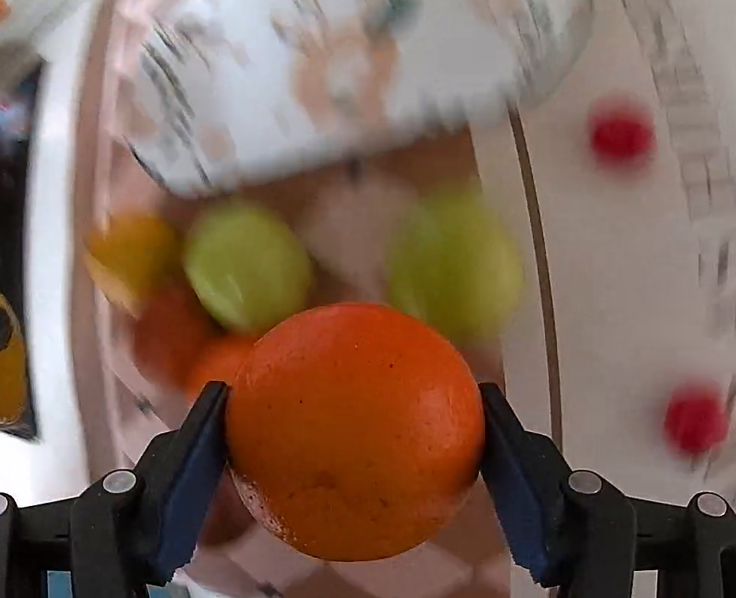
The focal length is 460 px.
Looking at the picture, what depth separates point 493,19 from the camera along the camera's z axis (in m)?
0.193

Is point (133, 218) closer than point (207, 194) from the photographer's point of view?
Yes

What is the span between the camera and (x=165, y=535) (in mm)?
65

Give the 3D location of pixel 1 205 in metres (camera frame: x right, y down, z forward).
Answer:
(-0.388, -0.093, 0.371)

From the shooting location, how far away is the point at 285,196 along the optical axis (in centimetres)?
24.3

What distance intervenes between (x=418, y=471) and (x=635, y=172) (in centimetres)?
17.0

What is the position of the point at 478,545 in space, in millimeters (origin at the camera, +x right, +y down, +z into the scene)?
(55, 123, 204)

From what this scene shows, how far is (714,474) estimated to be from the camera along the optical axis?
16.2cm

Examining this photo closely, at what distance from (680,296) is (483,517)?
0.137 metres

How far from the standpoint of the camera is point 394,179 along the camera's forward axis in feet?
0.724

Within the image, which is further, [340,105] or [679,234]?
[340,105]

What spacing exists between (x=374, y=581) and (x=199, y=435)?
18.9 cm

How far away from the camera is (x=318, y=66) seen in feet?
0.749

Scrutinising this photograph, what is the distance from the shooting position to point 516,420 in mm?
97

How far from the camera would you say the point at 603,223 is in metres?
0.185

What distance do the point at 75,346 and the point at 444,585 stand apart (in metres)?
0.313

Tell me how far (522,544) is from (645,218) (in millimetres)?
161

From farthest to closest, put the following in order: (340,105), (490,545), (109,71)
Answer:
(109,71) → (340,105) → (490,545)

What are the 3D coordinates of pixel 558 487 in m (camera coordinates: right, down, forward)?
(0.035, 0.035, 0.075)

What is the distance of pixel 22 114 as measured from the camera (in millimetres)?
372

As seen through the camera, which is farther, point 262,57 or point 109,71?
point 109,71

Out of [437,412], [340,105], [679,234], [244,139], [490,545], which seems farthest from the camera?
[244,139]
